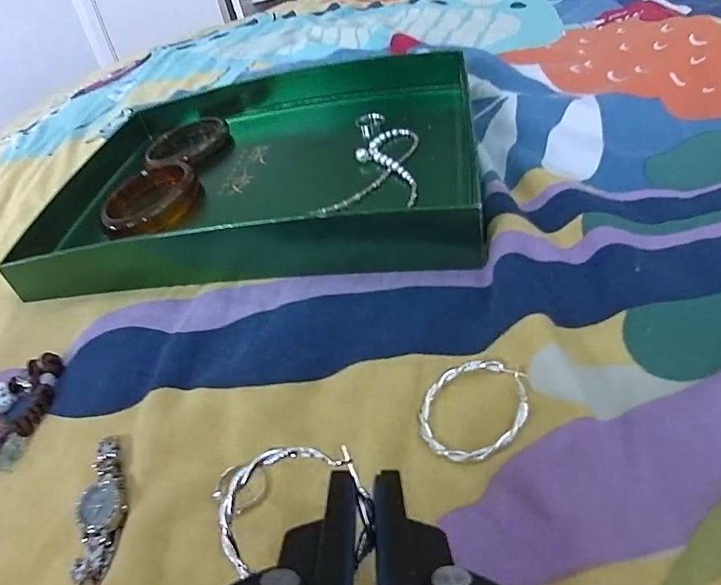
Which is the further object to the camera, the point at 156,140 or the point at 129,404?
the point at 156,140

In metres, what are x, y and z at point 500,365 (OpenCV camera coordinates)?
(0.049, 0.025, 0.168)

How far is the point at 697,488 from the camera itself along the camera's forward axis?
11.2cm

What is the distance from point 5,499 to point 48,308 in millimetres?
132

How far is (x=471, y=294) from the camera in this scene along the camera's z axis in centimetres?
20.1

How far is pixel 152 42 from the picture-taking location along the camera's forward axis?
2024mm

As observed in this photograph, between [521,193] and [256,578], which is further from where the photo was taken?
[521,193]

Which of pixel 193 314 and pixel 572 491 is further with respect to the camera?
pixel 193 314

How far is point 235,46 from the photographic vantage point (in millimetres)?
656

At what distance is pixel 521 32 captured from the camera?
18.05 inches

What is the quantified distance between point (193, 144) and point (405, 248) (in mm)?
259

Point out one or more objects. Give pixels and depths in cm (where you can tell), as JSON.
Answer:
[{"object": "green tray", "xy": [243, 266], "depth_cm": 23.4}, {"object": "wristwatch", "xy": [100, 506], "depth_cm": 16.1}, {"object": "twisted silver hoop earring", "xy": [227, 518]}]

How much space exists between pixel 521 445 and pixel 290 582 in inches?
3.70

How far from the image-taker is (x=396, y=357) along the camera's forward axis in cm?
18.7

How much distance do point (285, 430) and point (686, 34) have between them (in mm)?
417

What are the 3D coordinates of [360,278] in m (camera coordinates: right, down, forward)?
(0.000, -0.006, 0.221)

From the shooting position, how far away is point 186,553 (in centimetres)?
14.3

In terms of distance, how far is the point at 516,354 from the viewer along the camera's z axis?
0.548 ft
